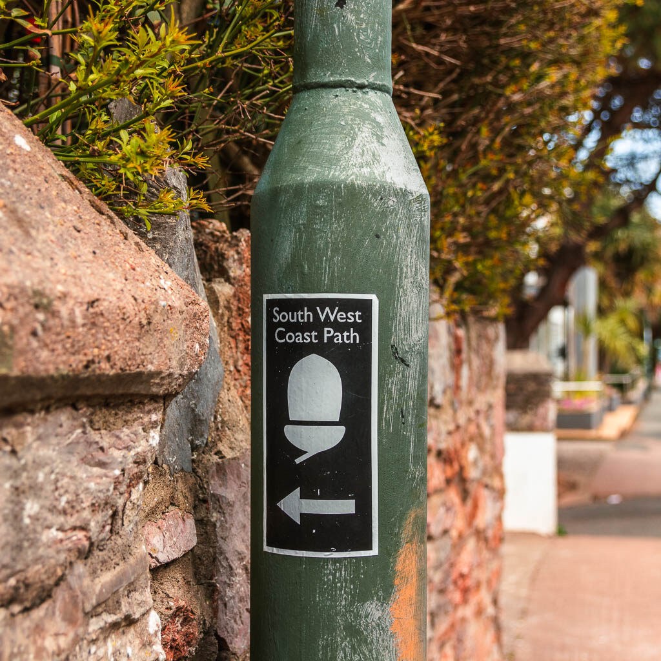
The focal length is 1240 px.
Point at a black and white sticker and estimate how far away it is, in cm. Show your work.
Position in the image: (319, 424)
Endpoints: (319, 294), (321, 555)
Apparent size = √((321 - 319)² + (555 - 294)²) = 261 px
Physical size ≈ 21.3 cm
Distance = focal length × physical size / apparent size = 1240 × 21.3 / 261 = 101.2 cm
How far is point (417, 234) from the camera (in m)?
1.048
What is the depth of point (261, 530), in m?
1.048
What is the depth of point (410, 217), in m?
1.037
